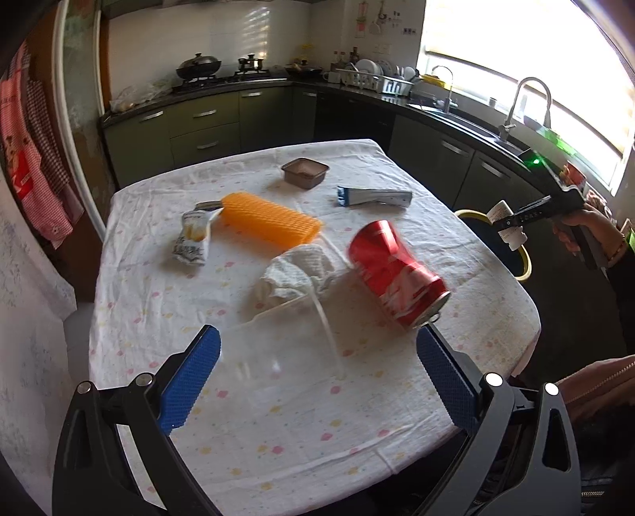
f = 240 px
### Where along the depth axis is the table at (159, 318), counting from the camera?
Estimated at 21.7 cm.

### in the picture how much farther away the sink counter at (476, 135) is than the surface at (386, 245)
Roughly 46.5 cm farther from the camera.

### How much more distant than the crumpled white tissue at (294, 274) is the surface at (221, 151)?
114.9 cm farther.

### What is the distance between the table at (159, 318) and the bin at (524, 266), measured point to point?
Just about 67.1 cm.

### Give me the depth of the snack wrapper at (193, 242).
The camera is 26.5 cm from the snack wrapper at (193, 242).

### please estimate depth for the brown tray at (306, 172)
Estimated at 40.3 cm.

